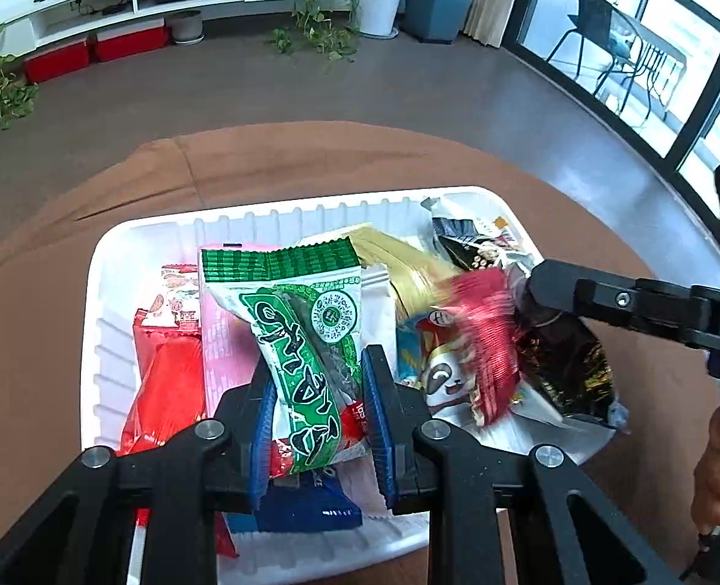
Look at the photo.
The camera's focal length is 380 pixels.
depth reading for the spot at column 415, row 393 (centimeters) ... 11
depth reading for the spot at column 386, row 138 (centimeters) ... 34
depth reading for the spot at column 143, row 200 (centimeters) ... 25
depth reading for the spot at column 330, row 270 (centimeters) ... 13
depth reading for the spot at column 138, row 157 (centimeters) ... 27
